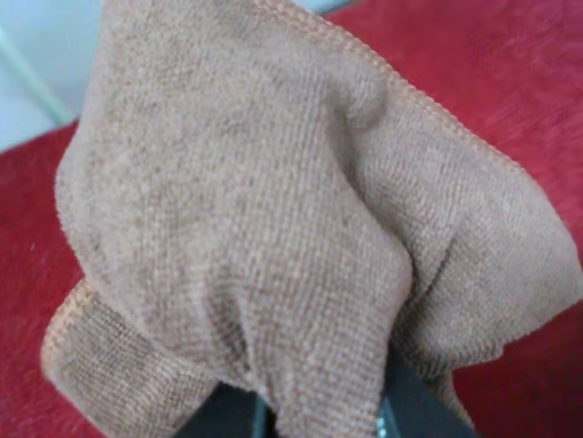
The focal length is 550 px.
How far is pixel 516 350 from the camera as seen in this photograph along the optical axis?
15.7 cm

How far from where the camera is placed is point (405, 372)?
0.312 feet

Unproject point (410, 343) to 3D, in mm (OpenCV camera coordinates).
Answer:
(23, 25, 113)

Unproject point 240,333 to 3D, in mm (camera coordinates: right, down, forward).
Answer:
(-9, 18, 86)

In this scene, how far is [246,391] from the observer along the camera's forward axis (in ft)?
0.290

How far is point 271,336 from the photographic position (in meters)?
0.084

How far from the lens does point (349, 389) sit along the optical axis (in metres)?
0.085

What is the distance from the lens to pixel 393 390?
91 mm

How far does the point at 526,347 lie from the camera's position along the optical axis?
0.517 feet

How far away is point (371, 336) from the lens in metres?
0.087

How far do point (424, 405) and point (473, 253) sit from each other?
4.1 cm

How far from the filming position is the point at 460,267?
0.116 m

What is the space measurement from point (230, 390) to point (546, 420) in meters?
0.101

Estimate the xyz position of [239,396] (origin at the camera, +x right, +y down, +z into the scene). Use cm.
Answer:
(-0.9, 2.8, 8.8)
